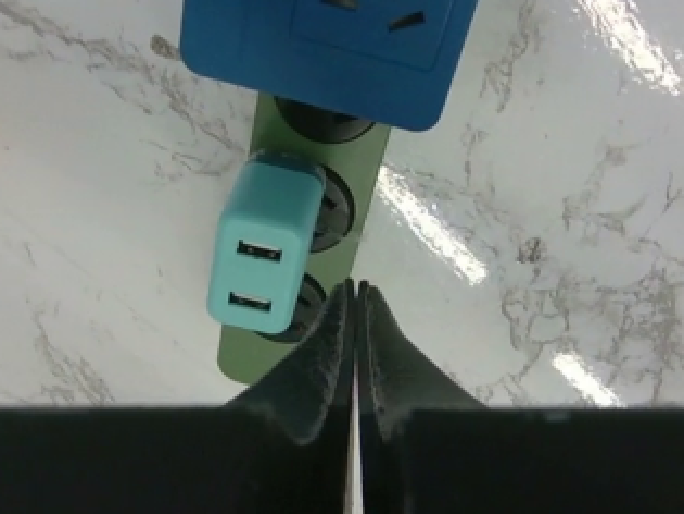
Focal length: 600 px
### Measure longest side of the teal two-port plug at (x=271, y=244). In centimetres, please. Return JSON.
{"answer_cm": 5.5}

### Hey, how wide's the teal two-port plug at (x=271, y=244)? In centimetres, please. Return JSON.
{"answer_cm": 2.6}

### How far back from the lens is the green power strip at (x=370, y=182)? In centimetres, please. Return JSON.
{"answer_cm": 20.8}

